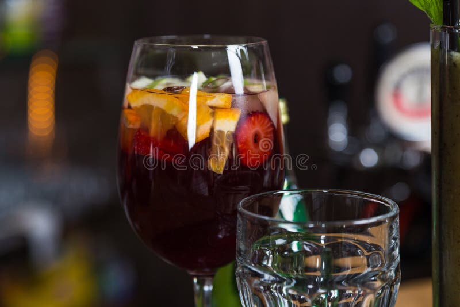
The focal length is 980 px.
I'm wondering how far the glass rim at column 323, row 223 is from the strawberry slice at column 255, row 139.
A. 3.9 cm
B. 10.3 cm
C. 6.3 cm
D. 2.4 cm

B

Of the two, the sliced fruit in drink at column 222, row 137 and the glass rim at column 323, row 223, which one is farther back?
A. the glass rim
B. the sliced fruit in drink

B

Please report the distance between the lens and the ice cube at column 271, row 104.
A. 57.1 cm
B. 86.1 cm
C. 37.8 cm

A

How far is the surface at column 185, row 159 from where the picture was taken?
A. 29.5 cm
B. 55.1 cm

B

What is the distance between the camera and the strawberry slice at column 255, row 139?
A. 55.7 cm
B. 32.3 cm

A

